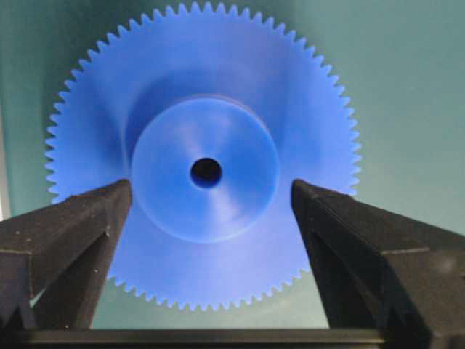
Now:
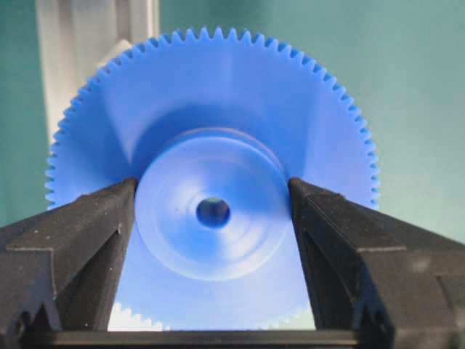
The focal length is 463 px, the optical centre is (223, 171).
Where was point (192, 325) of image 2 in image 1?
out of view
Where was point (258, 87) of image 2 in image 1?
out of view
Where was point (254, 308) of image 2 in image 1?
out of view
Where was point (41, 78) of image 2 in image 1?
out of view
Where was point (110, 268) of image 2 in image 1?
moved
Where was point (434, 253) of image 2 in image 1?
on the gripper
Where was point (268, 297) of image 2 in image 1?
out of view
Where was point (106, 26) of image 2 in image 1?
out of view
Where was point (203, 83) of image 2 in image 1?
out of view
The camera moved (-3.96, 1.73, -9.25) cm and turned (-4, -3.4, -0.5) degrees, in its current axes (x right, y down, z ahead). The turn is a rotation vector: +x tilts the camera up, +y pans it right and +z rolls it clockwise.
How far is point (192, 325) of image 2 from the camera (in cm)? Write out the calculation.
Same point in image 1: out of view, so can't triangulate
Depth by eye: about 17.9 cm
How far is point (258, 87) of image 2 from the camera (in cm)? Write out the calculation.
Same point in image 1: out of view, so can't triangulate
Depth by eye: about 16.4 cm
